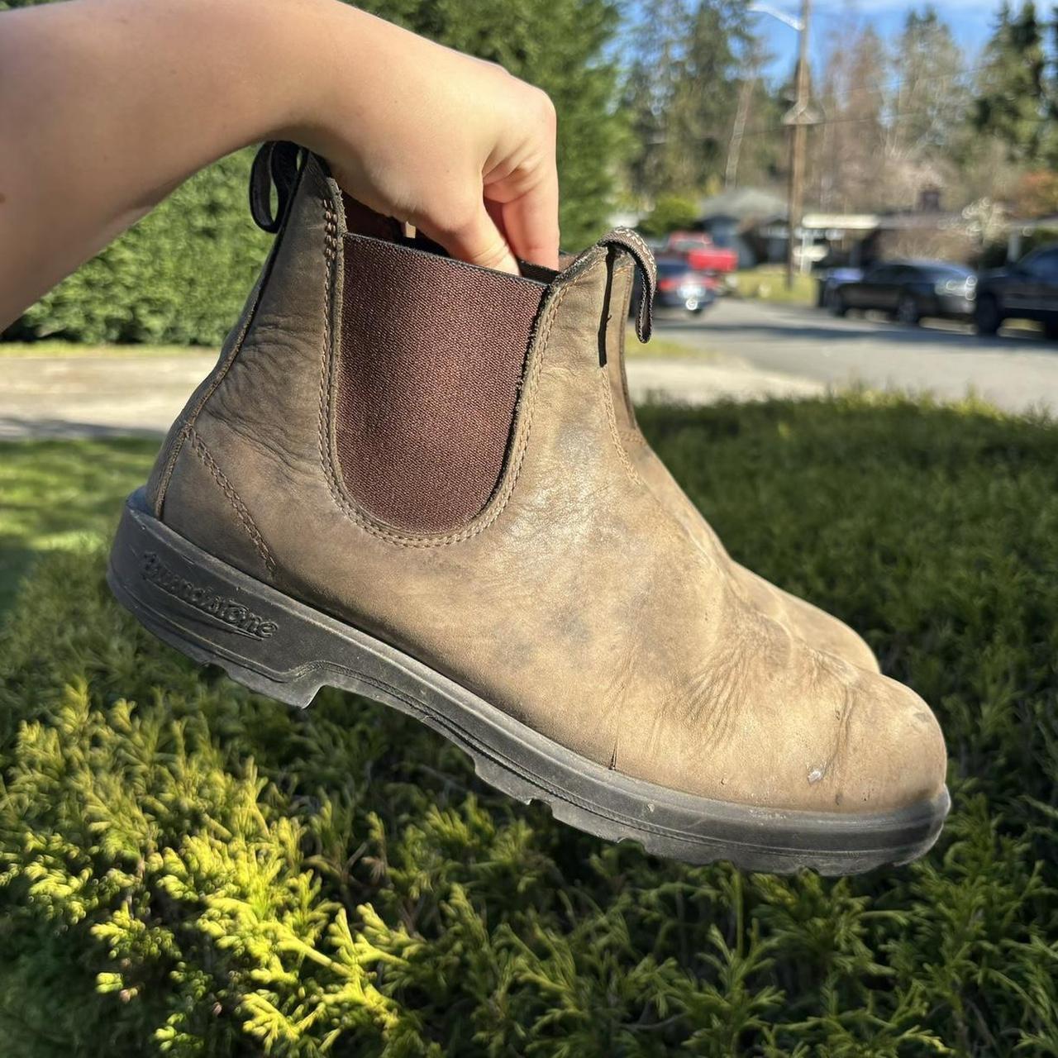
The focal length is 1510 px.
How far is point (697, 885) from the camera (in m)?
0.558
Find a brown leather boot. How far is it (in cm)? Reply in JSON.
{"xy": [502, 559], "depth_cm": 49.8}
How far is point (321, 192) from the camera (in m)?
0.470
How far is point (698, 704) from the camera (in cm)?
50.6
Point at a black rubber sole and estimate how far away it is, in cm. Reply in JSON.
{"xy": [475, 725], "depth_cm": 50.0}
